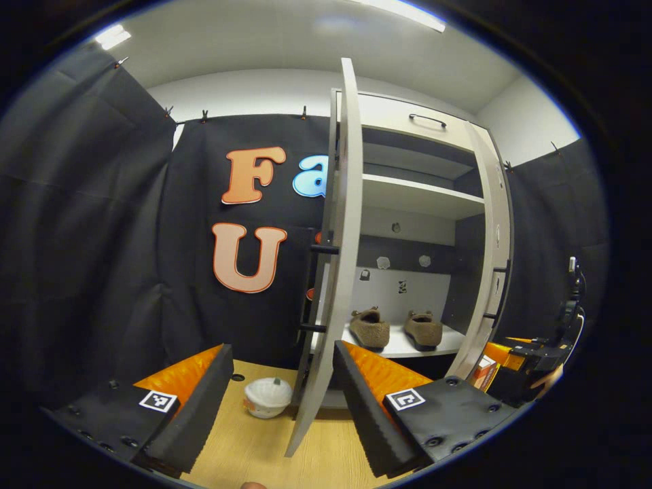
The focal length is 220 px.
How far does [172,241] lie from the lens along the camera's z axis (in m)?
0.82

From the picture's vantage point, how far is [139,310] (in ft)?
2.10

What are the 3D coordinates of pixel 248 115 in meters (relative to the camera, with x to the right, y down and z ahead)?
(-0.387, -0.826, 0.952)

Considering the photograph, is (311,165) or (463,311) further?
(311,165)

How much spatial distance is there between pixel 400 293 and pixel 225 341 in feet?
2.73

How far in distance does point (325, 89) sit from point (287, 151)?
0.66 metres

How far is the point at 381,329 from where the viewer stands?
1.570ft

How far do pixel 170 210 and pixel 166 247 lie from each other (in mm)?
205

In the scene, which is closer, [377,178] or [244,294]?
[377,178]

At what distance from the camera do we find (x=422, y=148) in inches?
22.83

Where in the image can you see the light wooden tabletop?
(255,448)

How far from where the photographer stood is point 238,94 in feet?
3.24

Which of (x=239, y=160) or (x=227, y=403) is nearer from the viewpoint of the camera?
(x=227, y=403)

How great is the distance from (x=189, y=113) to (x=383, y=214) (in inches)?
52.70

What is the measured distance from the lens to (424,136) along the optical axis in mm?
509

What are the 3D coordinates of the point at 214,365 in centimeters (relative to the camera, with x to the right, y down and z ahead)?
(-6.2, 8.3, 9.8)

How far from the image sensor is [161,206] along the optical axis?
824mm

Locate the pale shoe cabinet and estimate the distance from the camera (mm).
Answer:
(425, 197), 609 mm

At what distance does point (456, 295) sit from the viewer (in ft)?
2.41

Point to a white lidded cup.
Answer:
[267,396]
